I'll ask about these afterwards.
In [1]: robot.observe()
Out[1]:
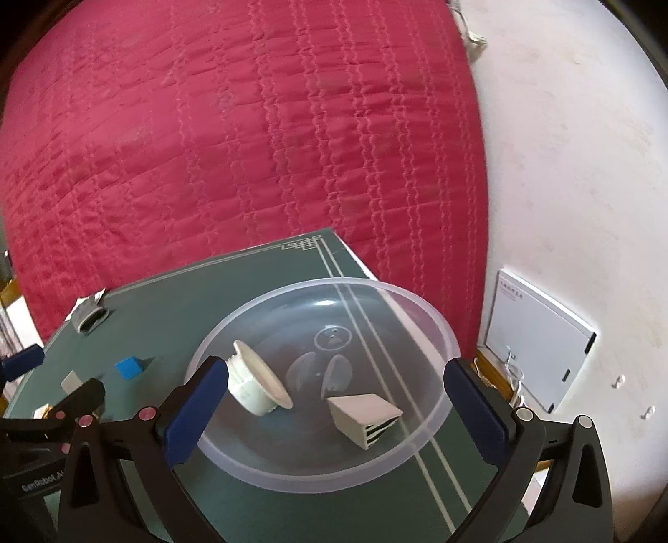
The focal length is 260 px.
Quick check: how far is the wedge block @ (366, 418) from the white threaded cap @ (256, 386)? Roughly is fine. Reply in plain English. About 3 in apart.
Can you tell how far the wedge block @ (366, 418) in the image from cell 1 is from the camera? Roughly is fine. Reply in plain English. Estimated at 5 in.
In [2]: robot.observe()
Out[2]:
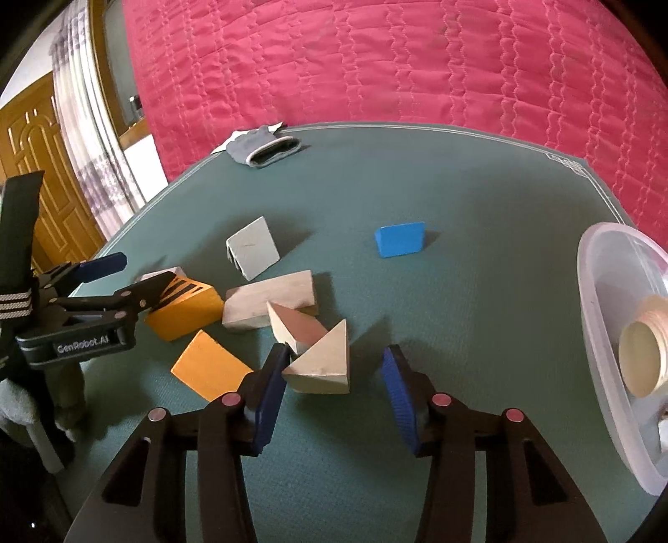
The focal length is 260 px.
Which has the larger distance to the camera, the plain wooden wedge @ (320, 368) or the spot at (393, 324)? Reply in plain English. the spot at (393, 324)
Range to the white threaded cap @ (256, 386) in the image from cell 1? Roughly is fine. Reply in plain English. 6 in, roughly.
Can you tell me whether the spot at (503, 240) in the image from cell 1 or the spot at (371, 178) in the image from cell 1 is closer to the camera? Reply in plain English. The spot at (371, 178) in the image from cell 1 is closer to the camera.
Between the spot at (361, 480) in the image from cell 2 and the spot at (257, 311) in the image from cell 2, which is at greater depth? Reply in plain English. The farther one is the spot at (257, 311) in the image from cell 2.
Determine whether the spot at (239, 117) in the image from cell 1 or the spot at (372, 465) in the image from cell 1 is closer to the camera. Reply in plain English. I'd say the spot at (372, 465) in the image from cell 1.
